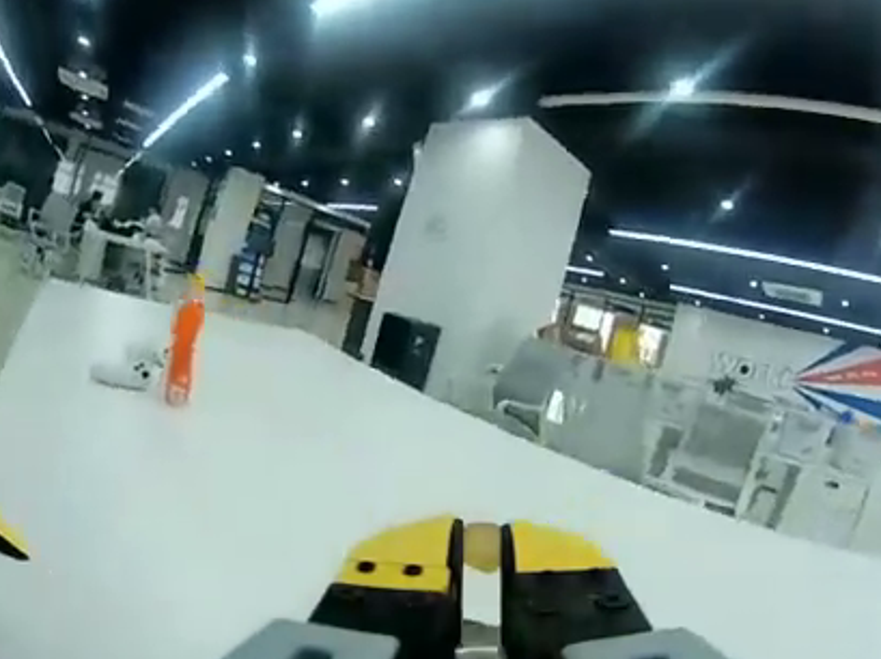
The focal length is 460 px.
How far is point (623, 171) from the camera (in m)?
4.115
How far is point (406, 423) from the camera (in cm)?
106.2
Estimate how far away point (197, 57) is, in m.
3.486
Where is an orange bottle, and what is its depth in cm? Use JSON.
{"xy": [188, 321], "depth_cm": 65.0}
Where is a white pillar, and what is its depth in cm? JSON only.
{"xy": [494, 201], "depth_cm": 324.7}
